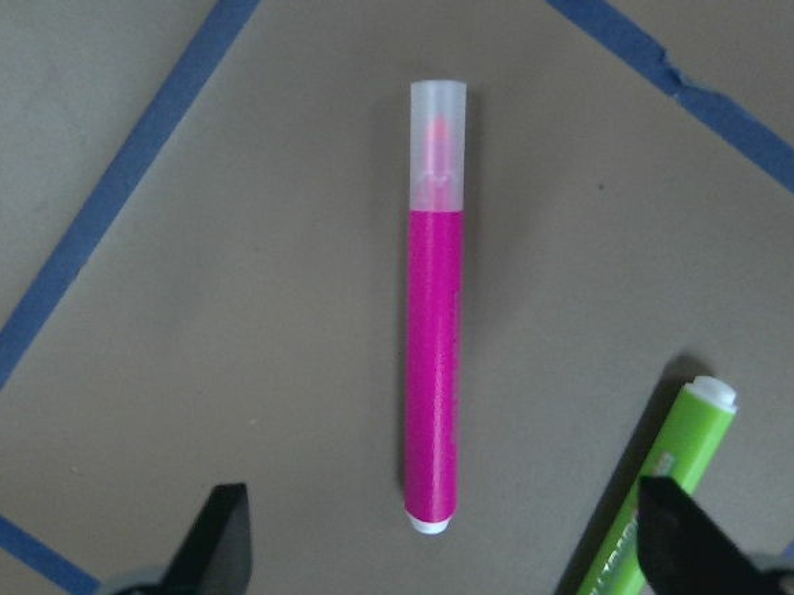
1. Relative to the pink pen at 431,362, tell me if the green pen at 690,438 is right or left in the image.
right
2. Hey, if I want the gripper to keep clear of the pink pen at 431,362, should it head down or up in the picture?
down
